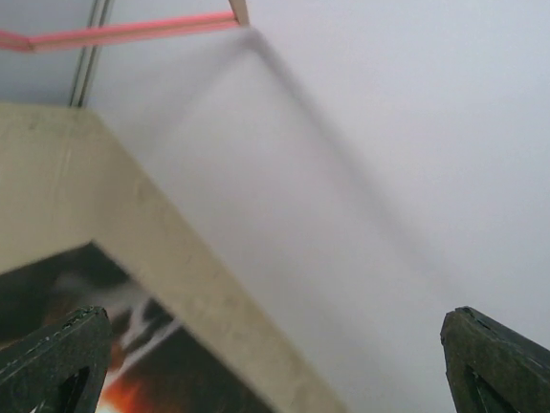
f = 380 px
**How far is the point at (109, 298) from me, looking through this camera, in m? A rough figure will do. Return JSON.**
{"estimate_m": 0.49}

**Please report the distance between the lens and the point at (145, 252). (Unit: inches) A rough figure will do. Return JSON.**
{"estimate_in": 23}

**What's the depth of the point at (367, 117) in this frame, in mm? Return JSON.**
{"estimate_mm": 477}

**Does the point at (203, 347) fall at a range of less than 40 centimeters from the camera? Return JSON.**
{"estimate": false}

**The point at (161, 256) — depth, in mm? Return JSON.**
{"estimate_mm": 605}

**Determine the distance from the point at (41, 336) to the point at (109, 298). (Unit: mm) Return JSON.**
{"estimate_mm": 463}

